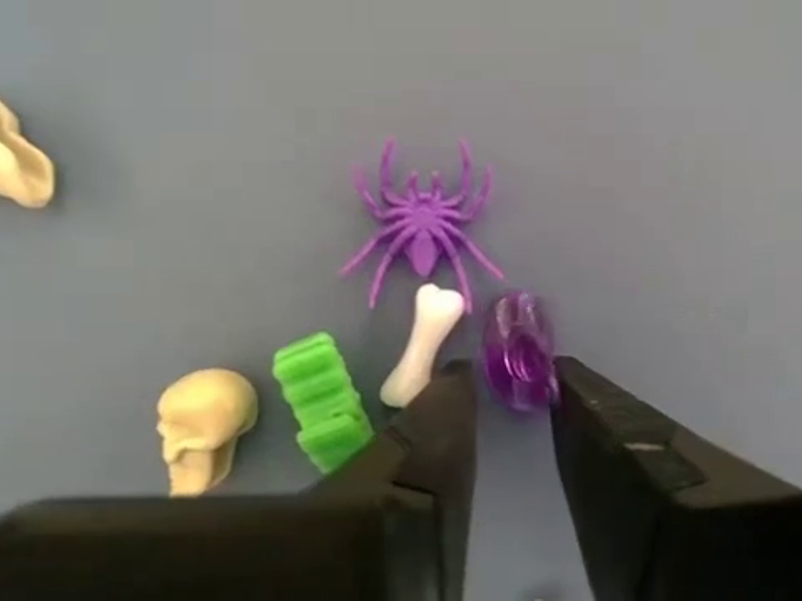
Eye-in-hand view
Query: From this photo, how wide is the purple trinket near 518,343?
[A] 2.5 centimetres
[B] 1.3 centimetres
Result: B
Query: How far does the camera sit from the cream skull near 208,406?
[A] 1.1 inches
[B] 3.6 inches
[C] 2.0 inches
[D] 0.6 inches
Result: B
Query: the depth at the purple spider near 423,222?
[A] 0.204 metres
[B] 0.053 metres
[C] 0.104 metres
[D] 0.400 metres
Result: C
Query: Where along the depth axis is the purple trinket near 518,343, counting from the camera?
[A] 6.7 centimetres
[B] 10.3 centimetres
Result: B
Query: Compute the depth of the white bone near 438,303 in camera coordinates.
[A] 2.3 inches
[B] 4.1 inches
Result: B
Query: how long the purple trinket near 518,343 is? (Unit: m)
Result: 0.023 metres
